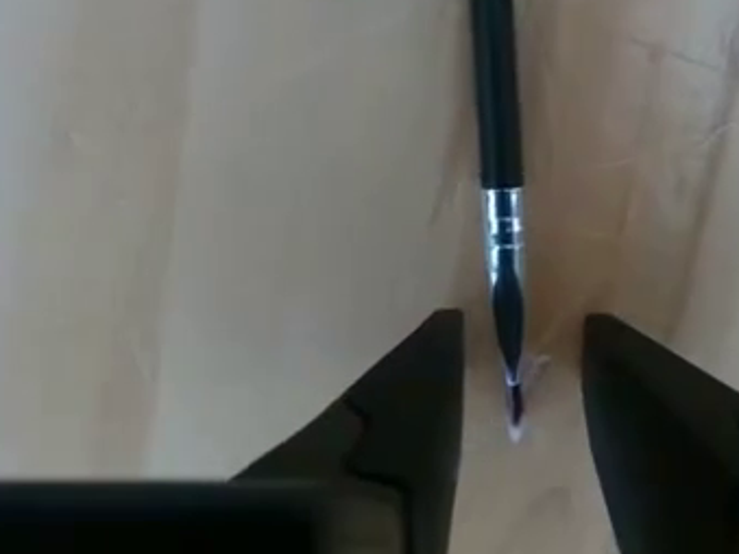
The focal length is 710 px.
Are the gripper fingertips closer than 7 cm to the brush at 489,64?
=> Yes.
